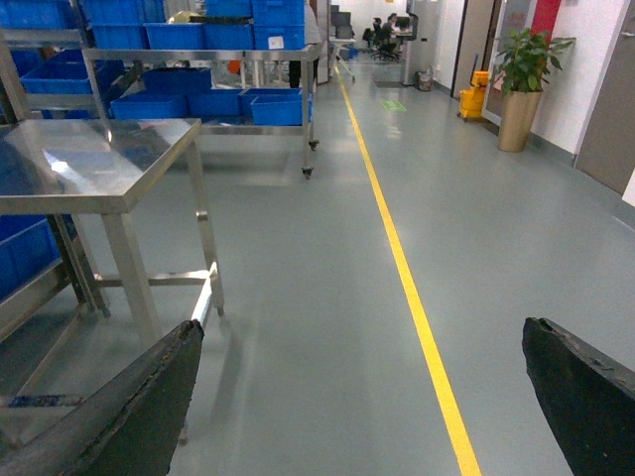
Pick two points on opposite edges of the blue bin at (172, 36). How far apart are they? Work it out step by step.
Real size ≈ 34.8 cm
Endpoints: (148, 36), (202, 36)
Size in the image = 202 - 148 = 54 px
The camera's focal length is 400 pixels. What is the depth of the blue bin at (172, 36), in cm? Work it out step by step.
Distance = focal length × real size / size in the image = 400 × 34.8 / 54 = 257.8 cm
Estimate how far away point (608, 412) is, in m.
0.07
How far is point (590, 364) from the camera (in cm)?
8.3
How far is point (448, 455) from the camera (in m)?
1.13
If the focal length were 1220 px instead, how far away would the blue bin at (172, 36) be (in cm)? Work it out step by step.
Distance = focal length × real size / size in the image = 1220 × 34.8 / 54 = 786.2 cm
